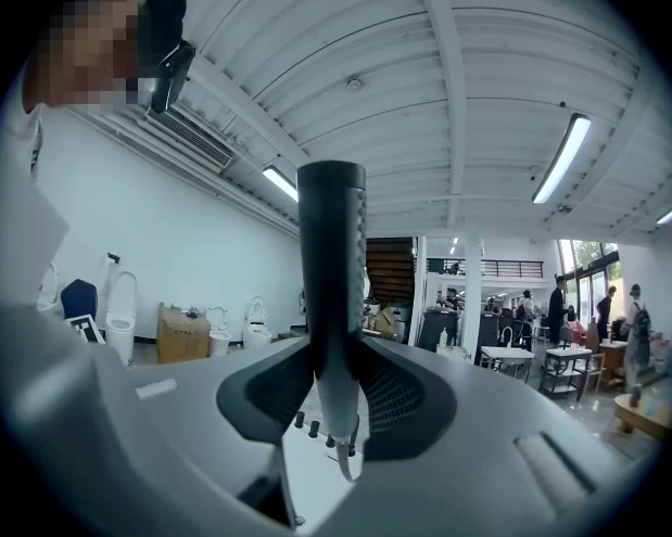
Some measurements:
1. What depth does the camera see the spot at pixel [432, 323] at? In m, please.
2.517 m
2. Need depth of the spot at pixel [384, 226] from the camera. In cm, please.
309.2 cm
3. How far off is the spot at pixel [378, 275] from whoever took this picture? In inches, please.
175.9 in
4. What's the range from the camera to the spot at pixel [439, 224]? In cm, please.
258.2 cm
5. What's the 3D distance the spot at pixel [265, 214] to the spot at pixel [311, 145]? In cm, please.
160.5 cm
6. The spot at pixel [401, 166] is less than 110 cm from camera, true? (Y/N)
N
